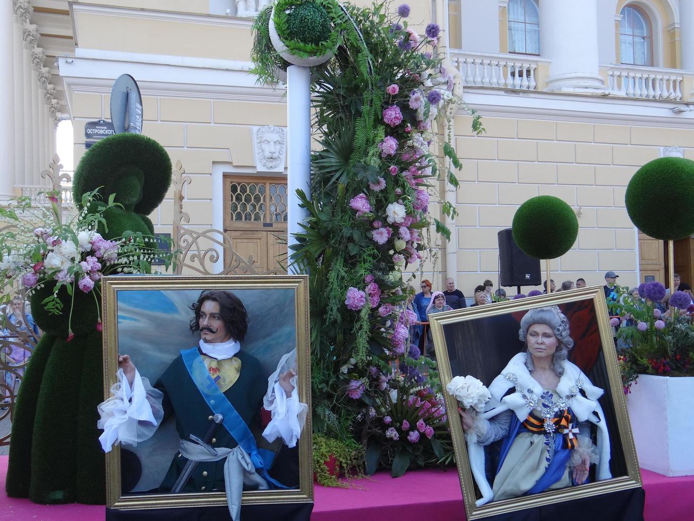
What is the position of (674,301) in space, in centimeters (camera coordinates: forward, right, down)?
(418, 200, 25)

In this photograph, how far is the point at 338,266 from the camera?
3.93 meters

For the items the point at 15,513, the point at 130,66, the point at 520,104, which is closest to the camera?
the point at 15,513

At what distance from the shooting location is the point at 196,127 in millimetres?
9242

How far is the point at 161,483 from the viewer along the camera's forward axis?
9.58 ft

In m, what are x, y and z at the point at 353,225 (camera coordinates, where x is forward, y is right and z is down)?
(4.00, 0.04, -0.21)

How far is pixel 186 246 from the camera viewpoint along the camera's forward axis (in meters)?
7.38

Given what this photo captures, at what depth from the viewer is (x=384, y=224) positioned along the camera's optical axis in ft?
13.2

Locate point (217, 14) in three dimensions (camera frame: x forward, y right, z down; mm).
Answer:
(9281, -1759, -3335)

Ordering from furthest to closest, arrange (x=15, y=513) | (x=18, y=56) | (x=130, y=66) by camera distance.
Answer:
1. (x=18, y=56)
2. (x=130, y=66)
3. (x=15, y=513)

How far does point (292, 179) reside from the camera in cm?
420

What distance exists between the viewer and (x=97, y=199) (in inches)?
150

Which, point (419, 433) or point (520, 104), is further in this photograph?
point (520, 104)

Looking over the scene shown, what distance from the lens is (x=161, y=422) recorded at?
296 cm

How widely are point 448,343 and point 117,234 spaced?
6.13 feet

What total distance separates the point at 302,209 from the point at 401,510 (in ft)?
6.01

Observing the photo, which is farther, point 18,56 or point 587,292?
point 18,56

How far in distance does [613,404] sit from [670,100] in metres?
10.3

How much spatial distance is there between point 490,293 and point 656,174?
17.0ft

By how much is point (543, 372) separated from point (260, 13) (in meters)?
2.84

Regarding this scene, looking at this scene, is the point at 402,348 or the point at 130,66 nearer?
the point at 402,348

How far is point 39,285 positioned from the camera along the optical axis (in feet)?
11.2

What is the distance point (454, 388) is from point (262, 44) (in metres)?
2.58
